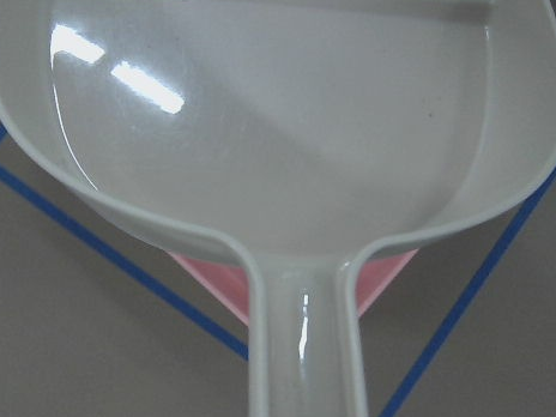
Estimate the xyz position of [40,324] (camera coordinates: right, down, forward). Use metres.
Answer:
(-0.198, 0.096, 0.455)

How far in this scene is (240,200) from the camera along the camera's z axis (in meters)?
0.235

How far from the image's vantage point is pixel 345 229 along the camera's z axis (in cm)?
23.5

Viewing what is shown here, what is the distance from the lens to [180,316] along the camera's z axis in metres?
0.458

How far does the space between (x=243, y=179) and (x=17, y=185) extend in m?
0.304

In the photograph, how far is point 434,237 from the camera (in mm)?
180

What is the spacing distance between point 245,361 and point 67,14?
30.3 cm

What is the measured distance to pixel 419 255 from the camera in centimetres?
46.5

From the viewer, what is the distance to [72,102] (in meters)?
0.238

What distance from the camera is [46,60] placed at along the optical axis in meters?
0.238

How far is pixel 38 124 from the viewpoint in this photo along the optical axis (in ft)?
0.690

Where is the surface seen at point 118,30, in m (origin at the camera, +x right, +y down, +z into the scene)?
(-0.071, -0.079, 0.251)

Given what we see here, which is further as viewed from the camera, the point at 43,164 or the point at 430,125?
the point at 430,125

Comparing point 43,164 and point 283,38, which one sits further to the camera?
point 283,38

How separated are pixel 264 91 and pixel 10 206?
0.308 m

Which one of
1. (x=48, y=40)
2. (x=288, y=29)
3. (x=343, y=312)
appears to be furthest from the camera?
(x=288, y=29)

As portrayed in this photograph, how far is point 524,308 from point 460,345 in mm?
61

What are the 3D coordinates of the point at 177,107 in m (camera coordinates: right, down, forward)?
(-0.044, -0.044, 0.246)

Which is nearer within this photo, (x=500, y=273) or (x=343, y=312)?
(x=343, y=312)

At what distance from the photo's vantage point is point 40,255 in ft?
1.511

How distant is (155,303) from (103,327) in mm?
47

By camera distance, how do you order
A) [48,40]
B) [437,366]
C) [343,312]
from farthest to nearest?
[437,366], [48,40], [343,312]

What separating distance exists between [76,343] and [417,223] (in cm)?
33.1
